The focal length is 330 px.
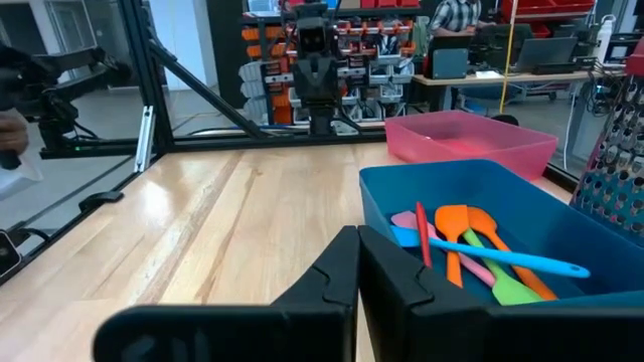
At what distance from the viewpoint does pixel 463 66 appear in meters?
2.156

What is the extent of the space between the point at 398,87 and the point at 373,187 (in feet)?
6.557

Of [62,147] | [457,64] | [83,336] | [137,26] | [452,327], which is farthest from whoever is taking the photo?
[457,64]

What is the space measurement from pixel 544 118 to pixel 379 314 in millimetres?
3923

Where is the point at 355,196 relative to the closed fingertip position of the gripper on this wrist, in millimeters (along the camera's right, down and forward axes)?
(38, 0, 396)

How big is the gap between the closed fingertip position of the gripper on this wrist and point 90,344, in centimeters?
29.5

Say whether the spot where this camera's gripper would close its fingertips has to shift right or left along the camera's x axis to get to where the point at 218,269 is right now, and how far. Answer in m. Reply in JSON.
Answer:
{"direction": "left", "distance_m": 0.127}

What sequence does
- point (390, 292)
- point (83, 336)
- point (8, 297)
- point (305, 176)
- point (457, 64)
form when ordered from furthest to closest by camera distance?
1. point (457, 64)
2. point (305, 176)
3. point (8, 297)
4. point (83, 336)
5. point (390, 292)

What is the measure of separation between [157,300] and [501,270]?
337mm

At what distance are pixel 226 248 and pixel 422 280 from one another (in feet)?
1.180

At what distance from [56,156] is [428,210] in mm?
805

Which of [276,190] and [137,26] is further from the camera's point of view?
[137,26]

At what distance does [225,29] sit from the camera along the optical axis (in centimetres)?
332.9

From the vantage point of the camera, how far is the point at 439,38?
211.4 cm

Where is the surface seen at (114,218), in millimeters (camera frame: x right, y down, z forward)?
(-307, 50, 474)

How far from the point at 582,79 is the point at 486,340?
9.641 feet

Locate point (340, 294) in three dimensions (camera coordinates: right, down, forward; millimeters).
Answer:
(3, 21, 62)

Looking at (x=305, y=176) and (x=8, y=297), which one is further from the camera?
(x=305, y=176)

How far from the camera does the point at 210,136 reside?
30.15 inches

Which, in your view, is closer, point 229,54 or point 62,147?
point 62,147

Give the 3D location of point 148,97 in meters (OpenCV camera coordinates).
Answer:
(-0.372, -0.185, 0.687)

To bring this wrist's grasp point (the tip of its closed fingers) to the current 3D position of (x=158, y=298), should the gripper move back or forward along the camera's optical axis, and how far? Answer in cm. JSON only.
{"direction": "forward", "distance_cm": 21.4}

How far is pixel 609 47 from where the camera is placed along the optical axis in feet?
8.416

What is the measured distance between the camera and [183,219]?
1.518 feet

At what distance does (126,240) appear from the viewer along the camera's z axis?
1.379 ft

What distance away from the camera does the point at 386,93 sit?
7.570 feet

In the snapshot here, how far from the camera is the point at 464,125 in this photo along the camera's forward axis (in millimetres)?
701
